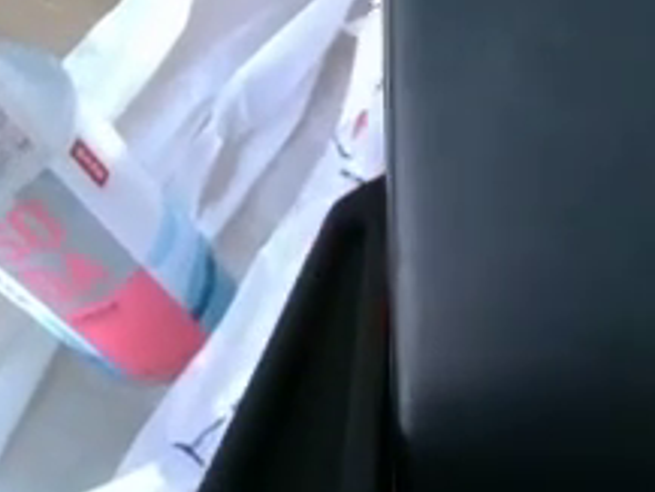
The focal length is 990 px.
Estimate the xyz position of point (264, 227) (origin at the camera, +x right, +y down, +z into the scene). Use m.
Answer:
(-0.024, -0.008, 0.408)

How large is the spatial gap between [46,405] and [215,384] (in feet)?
0.473

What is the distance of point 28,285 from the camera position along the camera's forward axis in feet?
0.956

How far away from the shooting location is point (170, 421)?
0.921 feet

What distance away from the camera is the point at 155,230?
30.7 cm

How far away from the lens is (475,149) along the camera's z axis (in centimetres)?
7.8

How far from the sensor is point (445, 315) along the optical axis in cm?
8.0

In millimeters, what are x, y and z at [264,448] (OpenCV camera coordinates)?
(-5, 17, 86)

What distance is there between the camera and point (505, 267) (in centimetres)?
7.9

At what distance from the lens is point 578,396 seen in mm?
80

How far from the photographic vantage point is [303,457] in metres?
0.085

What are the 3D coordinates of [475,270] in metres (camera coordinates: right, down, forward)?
(0.012, 0.002, 0.079)

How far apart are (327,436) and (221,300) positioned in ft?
0.863

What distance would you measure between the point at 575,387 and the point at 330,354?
0.085 feet

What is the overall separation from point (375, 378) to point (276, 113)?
35.6cm

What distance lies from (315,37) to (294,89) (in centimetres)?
2.5

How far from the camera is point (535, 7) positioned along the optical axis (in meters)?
0.076

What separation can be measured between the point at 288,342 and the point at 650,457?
35mm
